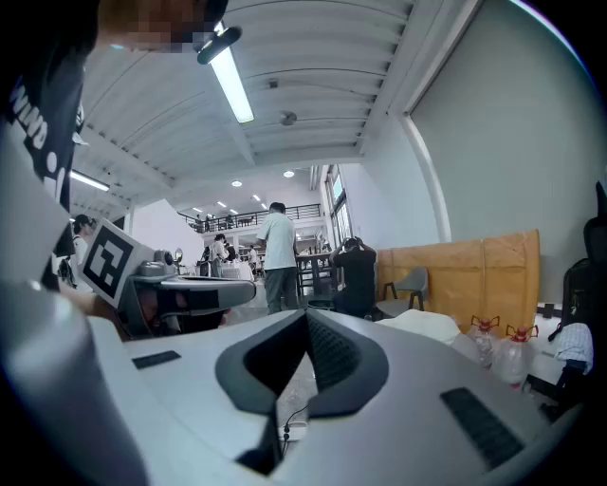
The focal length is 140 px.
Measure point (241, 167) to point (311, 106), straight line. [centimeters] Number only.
152
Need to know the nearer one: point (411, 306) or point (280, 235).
point (411, 306)
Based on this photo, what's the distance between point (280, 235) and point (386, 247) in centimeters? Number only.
163
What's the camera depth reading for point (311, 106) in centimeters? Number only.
145
